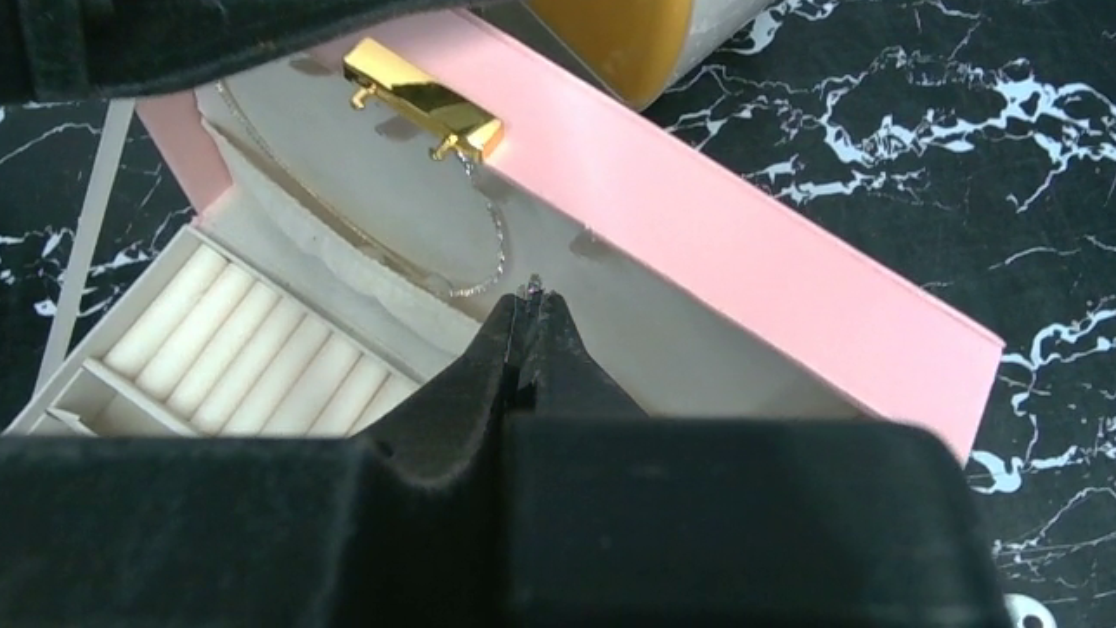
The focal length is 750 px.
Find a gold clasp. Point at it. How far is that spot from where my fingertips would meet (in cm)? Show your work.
Where the fingertips would meet: pixel (528, 310), depth ~ 14.9 cm
Gold clasp: pixel (385, 78), depth ~ 13.8 cm
Ahead = object depth - fingertip depth = 13.8 - 14.9 = -1.1 cm
Right of the fingertips ~ -2.6 cm
Down from the fingertips ~ -4.4 cm
Straight-line distance = sqrt(ahead**2 + right**2 + down**2) = sqrt((-1.1)**2 + (-2.6)**2 + (-4.4)**2) = 5.2 cm
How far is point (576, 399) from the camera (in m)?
0.088
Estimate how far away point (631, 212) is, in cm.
13.6
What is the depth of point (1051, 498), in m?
0.362
